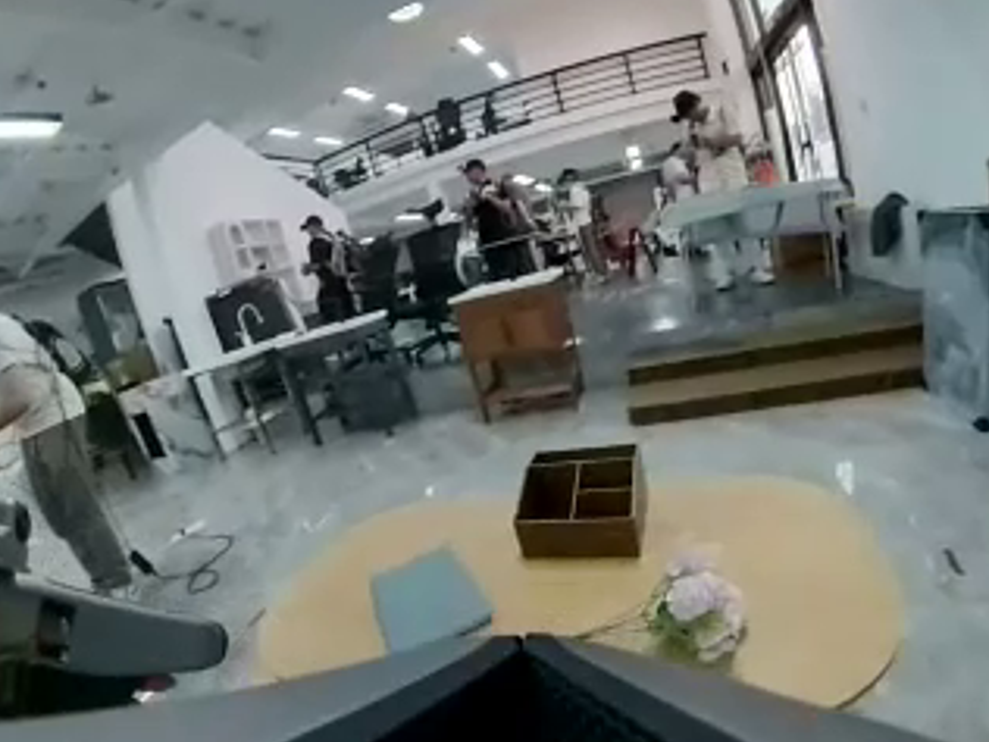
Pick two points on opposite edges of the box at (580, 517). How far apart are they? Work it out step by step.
Real size ≈ 17.2 cm
Opposite edges: (580, 449), (580, 555)
Size in the image = 555 − 449 = 106 px
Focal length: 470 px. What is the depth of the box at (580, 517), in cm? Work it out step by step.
Distance from the camera = focal length × real size / size in the image = 470 × 17.2 / 106 = 76.3 cm
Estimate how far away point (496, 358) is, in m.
2.685
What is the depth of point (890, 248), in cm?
226.7
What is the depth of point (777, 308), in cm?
273.0
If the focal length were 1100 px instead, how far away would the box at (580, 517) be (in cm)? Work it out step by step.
Distance from the camera = focal length × real size / size in the image = 1100 × 17.2 / 106 = 178.5 cm
